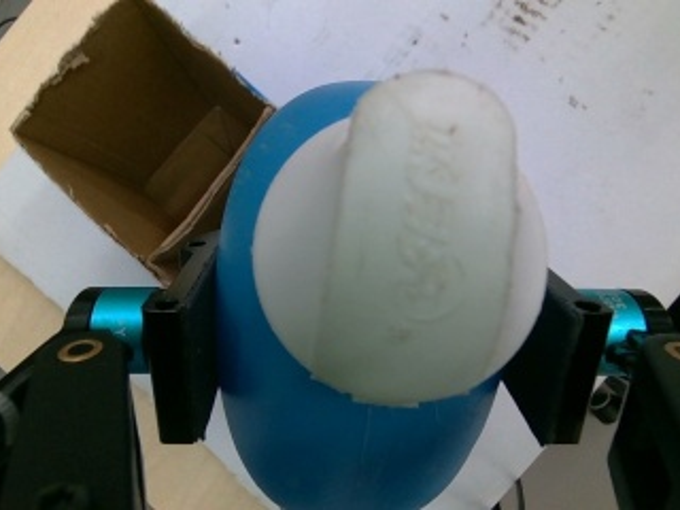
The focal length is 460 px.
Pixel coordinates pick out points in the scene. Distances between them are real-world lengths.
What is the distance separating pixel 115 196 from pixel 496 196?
0.26m

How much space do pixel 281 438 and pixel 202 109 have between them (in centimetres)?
33.6

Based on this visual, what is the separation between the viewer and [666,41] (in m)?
0.38

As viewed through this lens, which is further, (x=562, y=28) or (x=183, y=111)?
(x=562, y=28)

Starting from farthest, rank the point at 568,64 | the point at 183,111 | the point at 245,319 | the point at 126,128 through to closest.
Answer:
the point at 568,64 → the point at 183,111 → the point at 126,128 → the point at 245,319

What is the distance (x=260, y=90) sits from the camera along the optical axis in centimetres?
37.7

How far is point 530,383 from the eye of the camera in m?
0.09

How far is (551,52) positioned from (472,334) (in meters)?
0.39

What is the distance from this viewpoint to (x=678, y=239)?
0.37 meters

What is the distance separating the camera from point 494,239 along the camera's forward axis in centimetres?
6.2

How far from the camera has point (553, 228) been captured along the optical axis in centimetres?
37.3

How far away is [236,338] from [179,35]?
21.7 cm

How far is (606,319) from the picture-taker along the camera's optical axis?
3.13 inches

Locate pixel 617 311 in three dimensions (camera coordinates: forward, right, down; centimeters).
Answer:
(8.7, 5.1, 1.0)

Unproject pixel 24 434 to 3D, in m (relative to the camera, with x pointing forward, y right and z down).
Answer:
(0.053, -0.038, 0.022)

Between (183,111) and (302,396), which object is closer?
(302,396)

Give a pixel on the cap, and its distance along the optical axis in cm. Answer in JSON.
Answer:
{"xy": [402, 249], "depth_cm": 6.0}

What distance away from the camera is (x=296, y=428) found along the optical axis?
8.3 centimetres
